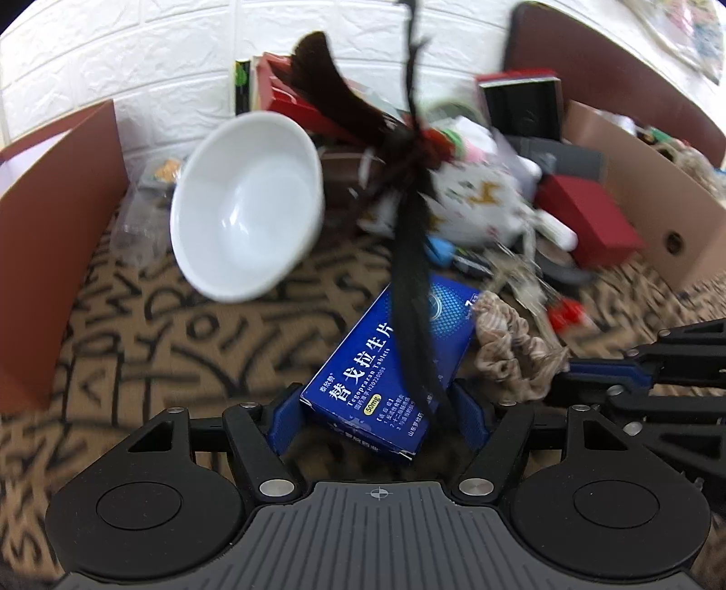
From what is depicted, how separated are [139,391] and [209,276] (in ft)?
0.272

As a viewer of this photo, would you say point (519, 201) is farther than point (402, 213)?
Yes

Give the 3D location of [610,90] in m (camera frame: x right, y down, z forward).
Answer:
(0.371, -0.344, 0.352)

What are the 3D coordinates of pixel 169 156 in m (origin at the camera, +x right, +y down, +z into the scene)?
(-0.236, -0.174, 0.308)

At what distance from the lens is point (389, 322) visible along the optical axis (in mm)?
152

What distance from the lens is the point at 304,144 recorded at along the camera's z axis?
6.60 inches

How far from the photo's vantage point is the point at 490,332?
139 mm

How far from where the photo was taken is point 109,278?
7.77 inches

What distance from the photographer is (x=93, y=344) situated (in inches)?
6.28

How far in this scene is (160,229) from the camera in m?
0.200

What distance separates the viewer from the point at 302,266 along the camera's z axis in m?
0.228

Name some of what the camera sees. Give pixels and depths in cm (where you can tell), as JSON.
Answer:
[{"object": "white bowl", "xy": [247, 204], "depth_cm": 21.9}, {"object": "brown open box", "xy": [58, 254]}, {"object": "cardboard box", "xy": [644, 191], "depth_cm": 27.9}, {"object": "long dark feather", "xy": [410, 282], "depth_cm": 15.6}, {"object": "blue medicine box", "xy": [399, 359], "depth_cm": 14.0}]

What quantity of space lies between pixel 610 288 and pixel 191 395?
329mm

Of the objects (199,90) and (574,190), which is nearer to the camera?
(574,190)

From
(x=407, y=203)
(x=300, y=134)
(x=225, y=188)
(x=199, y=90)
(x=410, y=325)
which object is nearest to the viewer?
(x=410, y=325)

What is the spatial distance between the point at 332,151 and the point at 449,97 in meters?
0.225

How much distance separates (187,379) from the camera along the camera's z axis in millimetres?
160

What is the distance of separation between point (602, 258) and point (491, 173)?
11.3 cm
